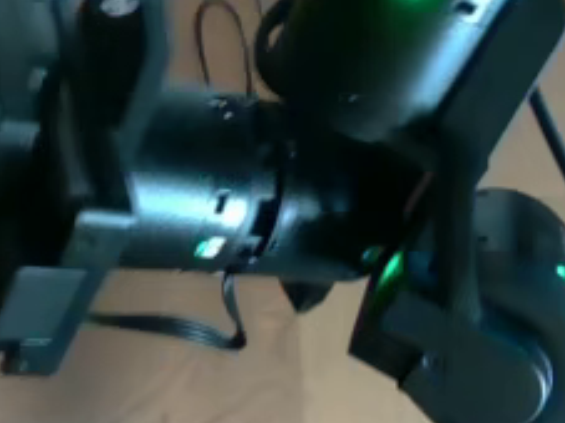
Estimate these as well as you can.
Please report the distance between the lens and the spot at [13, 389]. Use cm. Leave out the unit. 44.1
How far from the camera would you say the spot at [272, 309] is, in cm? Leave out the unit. 90.2
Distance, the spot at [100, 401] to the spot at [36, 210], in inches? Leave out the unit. 14.7
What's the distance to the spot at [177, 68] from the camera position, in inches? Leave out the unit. 26.5
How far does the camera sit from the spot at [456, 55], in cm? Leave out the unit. 21.3
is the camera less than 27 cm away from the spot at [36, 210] Yes.
